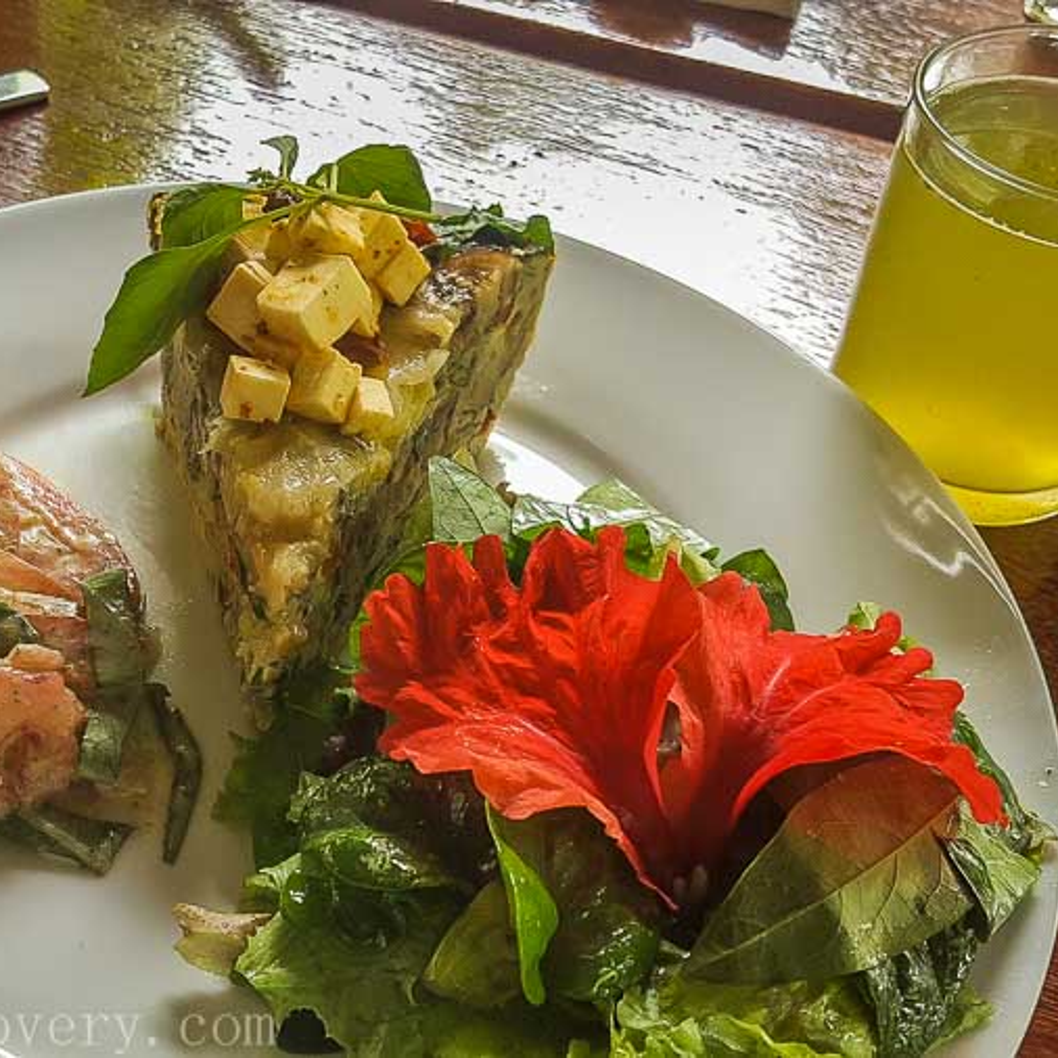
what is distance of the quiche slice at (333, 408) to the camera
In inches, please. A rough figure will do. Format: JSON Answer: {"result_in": 15}
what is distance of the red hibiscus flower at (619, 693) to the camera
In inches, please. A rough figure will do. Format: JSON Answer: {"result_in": 12}
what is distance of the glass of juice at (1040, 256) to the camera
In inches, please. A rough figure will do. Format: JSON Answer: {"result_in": 15}
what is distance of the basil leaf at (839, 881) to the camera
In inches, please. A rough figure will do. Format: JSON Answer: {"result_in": 12}
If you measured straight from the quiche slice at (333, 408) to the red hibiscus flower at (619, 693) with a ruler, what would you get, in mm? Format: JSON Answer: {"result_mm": 88}
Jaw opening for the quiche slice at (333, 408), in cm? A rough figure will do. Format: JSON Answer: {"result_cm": 6}
